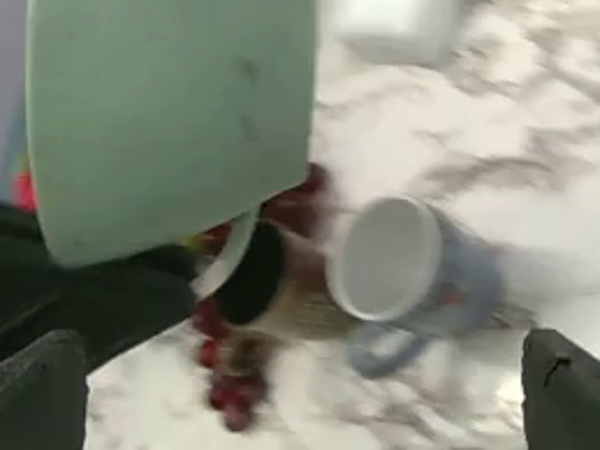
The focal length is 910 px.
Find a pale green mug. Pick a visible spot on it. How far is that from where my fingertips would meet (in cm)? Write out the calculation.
Where the fingertips would meet: pixel (302, 353), depth: about 14.9 cm
Pale green mug: pixel (172, 40), depth: about 19.1 cm
Forward = object depth - fingertip depth = 19.1 - 14.9 = 4.2 cm
Right of the fingertips: about -2.9 cm
Down from the fingertips: about -6.0 cm
Distance = sqrt(forward^2 + right^2 + down^2) = sqrt(4.2^2 + (-2.9)^2 + (-6.0)^2) = 7.9 cm
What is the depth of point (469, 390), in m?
0.522
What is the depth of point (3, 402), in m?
0.112
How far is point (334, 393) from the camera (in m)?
0.585
